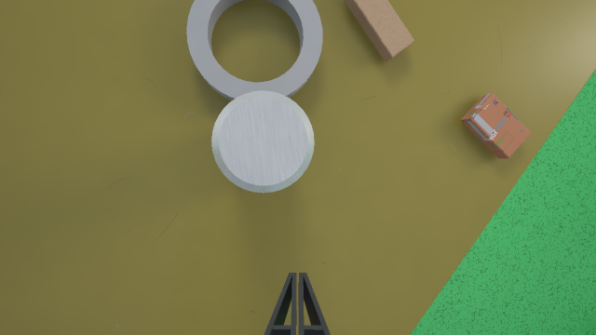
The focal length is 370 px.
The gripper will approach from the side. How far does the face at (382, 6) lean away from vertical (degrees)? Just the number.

90

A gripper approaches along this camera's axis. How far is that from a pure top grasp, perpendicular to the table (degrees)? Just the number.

6

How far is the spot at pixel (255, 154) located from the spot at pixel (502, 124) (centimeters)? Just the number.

24.7

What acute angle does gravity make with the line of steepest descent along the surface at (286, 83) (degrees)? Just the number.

90

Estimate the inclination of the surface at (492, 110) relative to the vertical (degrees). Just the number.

90

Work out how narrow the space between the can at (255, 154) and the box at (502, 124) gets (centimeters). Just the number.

15.6

